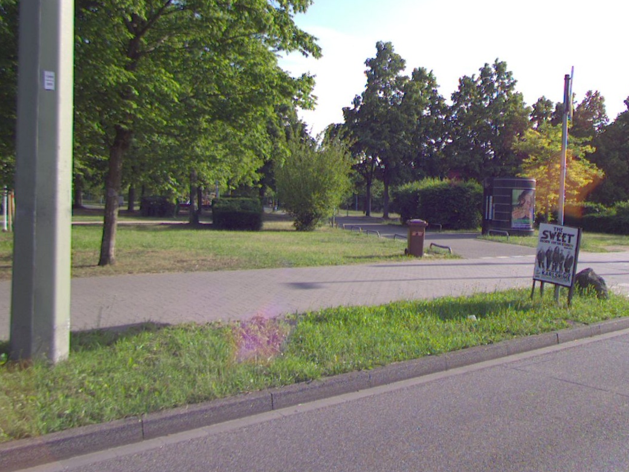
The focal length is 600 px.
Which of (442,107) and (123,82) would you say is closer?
(123,82)

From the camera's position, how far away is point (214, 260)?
12875 mm

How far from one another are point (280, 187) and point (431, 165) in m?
24.0

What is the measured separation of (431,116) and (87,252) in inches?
1653

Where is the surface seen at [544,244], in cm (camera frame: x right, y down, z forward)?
(353, 13, 892)

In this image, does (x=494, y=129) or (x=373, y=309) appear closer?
(x=373, y=309)

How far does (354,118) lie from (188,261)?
37421mm

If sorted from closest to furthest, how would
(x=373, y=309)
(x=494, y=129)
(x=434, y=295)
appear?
(x=373, y=309) → (x=434, y=295) → (x=494, y=129)

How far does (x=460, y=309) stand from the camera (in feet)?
26.0

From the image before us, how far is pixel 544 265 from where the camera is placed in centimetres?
898

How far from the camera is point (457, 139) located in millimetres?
49263

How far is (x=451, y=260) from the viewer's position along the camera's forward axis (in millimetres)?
13952

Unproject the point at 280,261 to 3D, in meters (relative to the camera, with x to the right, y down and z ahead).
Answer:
(-0.70, 0.50, 12.61)

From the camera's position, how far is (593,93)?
51542 millimetres

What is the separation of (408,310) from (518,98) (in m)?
44.3

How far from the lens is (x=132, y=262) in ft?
38.9

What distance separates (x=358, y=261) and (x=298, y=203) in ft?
55.4

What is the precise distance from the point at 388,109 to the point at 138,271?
36.6 meters

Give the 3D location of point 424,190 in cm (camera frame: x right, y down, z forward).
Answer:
(605, -238, 3233)

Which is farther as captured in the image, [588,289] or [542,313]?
[588,289]

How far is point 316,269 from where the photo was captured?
11.6 m

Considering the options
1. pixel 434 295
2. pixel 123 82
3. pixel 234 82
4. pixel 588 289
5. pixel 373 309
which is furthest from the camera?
pixel 234 82

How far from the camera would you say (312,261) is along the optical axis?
12.8 meters
